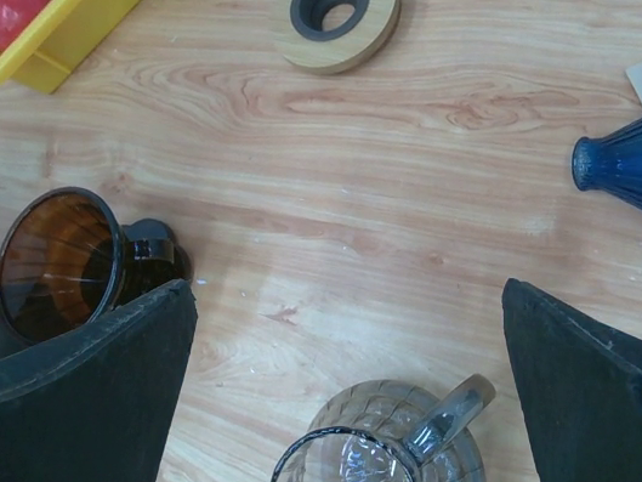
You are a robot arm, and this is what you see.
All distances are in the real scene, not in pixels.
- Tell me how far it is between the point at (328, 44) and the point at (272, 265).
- Somewhere around 163 mm.
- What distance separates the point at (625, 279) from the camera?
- Somewhere near 287 mm.
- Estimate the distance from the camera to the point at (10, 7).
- It's roughly 438 mm from the lens.
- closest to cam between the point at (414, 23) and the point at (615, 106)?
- It's the point at (615, 106).
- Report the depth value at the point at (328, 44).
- Looks like 368 mm.
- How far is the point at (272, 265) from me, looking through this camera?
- Roughly 376 mm.
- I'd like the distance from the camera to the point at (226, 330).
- 380 mm from the camera.
